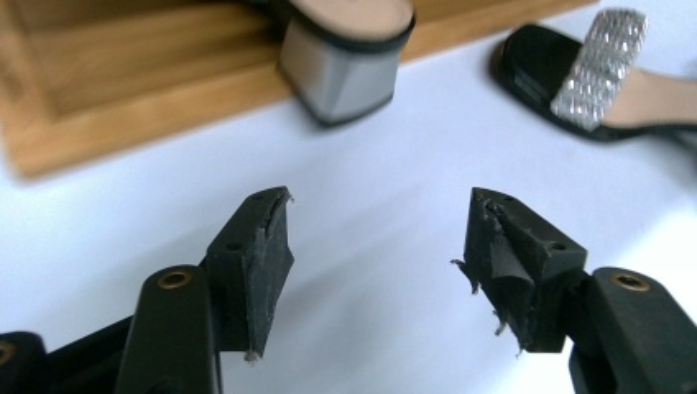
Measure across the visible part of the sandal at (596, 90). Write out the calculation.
Real size ≈ 7.1 cm
Opposite edges: (589, 32), (603, 139)
Size in pixels = √((603 − 589)² + (139 − 32)²) = 108 px
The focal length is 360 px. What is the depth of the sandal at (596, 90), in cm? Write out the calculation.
Distance from the camera = focal length × real size ÷ size in pixels = 360 × 7.1 ÷ 108 = 23.7 cm
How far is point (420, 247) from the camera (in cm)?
18.0
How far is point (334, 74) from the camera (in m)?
0.164
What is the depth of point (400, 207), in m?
0.188
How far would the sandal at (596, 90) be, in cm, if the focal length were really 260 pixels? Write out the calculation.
Distance from the camera = focal length × real size ÷ size in pixels = 260 × 7.1 ÷ 108 = 17.1 cm
